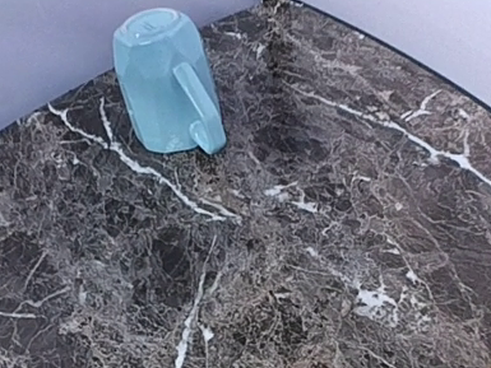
Bucketing x into two bins where bin 0 is the left half, which does the blue cup fall in, column 0 or column 1? Answer in JSON.
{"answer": "column 0"}

If you ran np.flipud on the photo, which side would the blue cup appear on, left or right? Answer in JSON.
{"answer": "left"}

